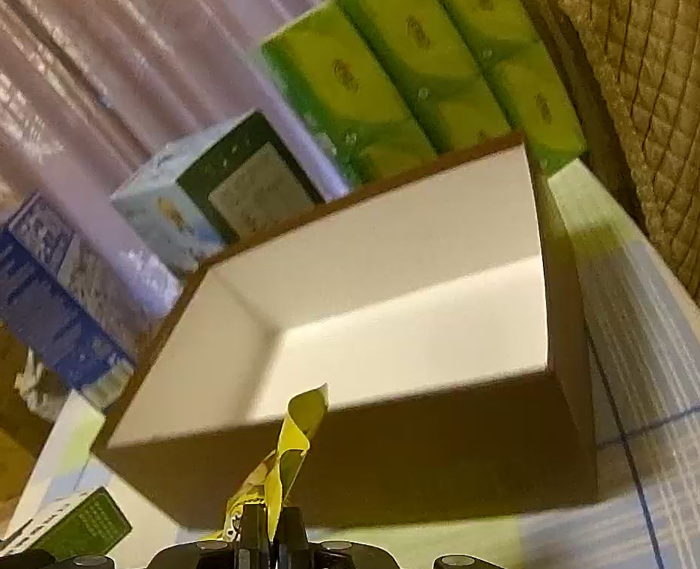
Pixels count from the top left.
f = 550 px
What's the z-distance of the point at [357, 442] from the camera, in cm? 28.2
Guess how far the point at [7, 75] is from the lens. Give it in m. 1.344
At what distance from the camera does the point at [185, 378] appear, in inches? 19.1
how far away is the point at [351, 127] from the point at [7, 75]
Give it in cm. 138.9
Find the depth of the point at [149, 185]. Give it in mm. 595
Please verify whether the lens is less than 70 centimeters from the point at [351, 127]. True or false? true
